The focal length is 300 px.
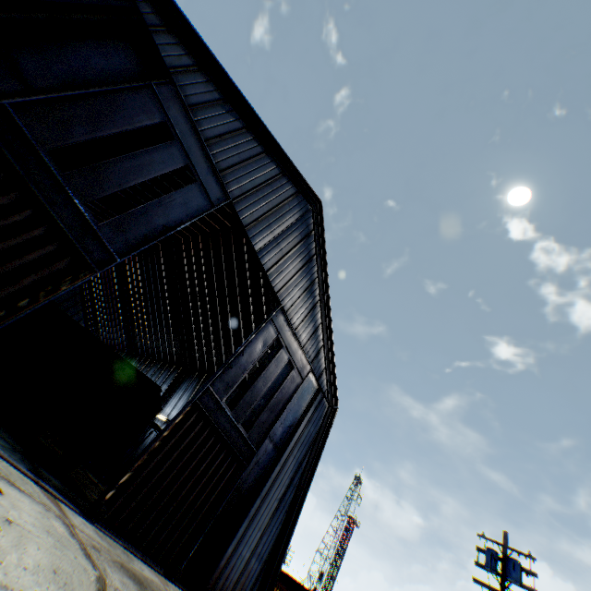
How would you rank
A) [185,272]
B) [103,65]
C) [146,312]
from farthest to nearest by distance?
[146,312] > [185,272] > [103,65]

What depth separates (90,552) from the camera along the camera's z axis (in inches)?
244

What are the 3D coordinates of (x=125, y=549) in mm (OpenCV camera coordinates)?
(-5212, 7782, 9039)

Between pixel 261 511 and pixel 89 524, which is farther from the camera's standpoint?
pixel 261 511

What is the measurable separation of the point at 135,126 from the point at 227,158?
3.95m

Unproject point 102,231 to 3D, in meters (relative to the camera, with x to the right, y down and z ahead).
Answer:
(-5.94, -1.97, 9.07)

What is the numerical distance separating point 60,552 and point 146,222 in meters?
8.62

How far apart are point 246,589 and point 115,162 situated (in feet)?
60.6

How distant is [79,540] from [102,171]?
9604mm

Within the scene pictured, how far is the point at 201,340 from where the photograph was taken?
2820 cm

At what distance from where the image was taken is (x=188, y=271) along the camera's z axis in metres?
28.1

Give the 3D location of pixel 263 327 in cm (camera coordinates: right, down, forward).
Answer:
(-154, 154, 1433)

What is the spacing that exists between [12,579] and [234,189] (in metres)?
12.7

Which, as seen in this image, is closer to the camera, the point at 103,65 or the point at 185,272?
the point at 103,65

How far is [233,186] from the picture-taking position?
13.2 m

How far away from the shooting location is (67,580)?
4789 mm

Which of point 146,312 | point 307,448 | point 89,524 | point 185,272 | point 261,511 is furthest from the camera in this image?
point 146,312

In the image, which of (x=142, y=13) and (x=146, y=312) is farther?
(x=146, y=312)

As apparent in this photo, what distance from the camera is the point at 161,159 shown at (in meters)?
10.5

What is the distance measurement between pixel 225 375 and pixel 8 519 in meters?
8.13

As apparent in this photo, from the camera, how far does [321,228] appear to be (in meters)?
18.2

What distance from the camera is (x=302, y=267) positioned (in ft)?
55.9

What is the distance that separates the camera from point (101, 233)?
905cm
